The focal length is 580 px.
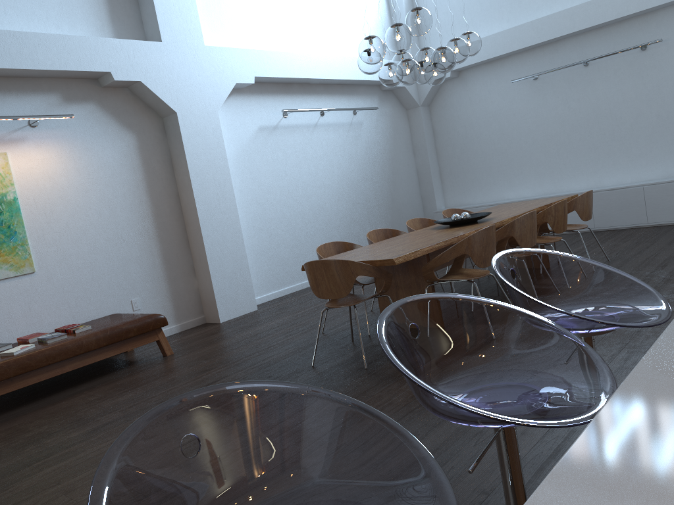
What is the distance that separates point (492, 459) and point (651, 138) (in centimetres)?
756

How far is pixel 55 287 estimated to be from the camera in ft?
19.5

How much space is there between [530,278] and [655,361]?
806 millimetres

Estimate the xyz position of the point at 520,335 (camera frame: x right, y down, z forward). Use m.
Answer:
(0.47, 0.21, 1.49)

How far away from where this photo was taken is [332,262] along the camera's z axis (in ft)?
14.1

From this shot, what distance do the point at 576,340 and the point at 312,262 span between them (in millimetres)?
3091

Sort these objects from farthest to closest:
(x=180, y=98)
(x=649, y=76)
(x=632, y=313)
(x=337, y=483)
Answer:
(x=649, y=76)
(x=180, y=98)
(x=632, y=313)
(x=337, y=483)

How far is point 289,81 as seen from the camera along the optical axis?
8.44 metres

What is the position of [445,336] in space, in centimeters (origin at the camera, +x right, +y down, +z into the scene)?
(28, 22, 149)

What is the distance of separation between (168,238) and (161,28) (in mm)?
2423

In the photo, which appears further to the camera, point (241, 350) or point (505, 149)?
point (505, 149)

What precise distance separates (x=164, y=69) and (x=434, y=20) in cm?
564

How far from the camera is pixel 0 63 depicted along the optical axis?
17.8 feet

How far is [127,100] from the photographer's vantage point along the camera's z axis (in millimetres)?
6673

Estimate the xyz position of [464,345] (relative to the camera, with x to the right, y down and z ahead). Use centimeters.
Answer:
(33, 24, 150)

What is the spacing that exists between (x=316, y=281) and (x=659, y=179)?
644cm

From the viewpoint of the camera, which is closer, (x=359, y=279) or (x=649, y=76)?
(x=359, y=279)

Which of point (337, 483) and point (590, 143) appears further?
point (590, 143)

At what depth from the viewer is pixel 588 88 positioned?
29.5 ft

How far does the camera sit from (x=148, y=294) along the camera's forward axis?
22.0ft

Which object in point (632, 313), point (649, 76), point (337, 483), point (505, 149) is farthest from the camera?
point (505, 149)

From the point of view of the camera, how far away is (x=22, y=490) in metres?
3.23

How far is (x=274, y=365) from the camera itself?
15.7 feet
